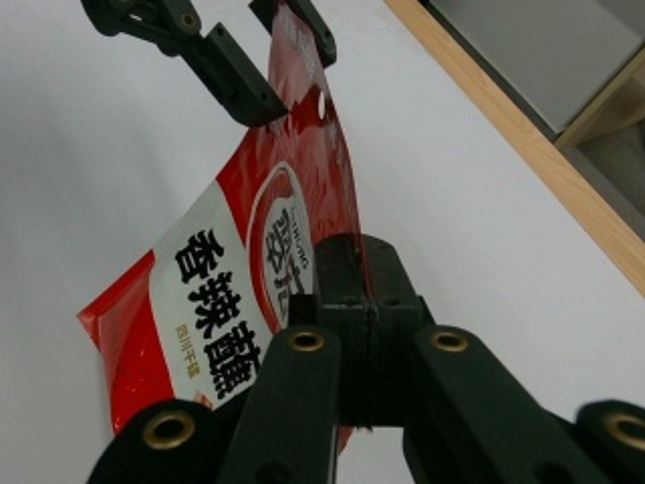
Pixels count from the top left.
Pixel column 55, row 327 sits 25 centimeters from the camera.
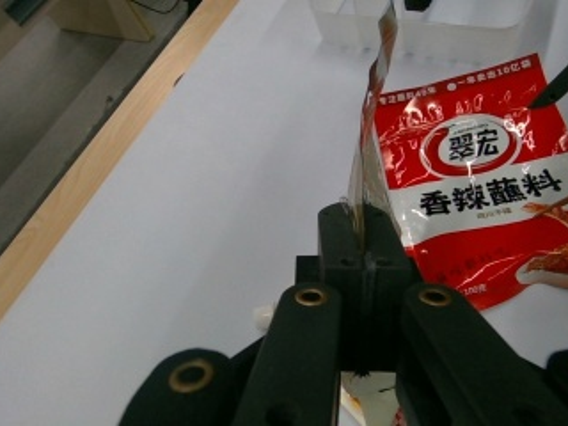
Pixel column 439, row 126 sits 35 centimeters from the camera.
